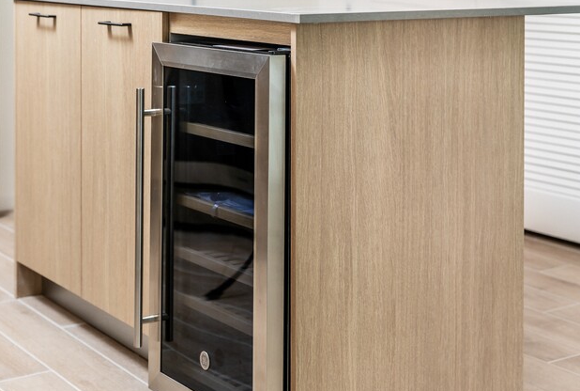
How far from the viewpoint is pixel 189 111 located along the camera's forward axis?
7.12ft

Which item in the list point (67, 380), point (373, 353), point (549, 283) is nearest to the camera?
point (373, 353)

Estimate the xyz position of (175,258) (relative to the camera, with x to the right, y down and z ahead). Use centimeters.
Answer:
(-25, 14, 227)

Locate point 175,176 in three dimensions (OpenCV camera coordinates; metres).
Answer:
(-0.25, -0.04, 2.23)

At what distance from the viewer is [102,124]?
8.57 ft

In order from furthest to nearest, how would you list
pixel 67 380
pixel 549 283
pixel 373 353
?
pixel 549 283
pixel 67 380
pixel 373 353

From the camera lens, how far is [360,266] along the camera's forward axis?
80.2 inches

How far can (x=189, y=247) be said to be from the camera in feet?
7.30

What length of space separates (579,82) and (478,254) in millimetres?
1798

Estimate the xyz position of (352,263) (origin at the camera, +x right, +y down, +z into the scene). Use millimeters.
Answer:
(123, 135, 2026)

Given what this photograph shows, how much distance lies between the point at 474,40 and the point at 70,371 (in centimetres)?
130

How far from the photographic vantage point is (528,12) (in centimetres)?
211

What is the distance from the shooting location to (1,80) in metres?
4.42

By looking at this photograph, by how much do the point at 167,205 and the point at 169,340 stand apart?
32 centimetres

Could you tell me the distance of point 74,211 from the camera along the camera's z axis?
279cm

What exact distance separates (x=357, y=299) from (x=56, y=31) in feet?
4.13

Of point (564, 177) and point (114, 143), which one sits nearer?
point (114, 143)

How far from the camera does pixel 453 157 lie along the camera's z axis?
2140 millimetres

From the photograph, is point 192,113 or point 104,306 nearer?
point 192,113

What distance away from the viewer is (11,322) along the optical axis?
2.97 metres

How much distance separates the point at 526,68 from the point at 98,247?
2.04 meters

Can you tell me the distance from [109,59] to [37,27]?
18.8 inches

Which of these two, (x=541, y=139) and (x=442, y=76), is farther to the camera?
(x=541, y=139)
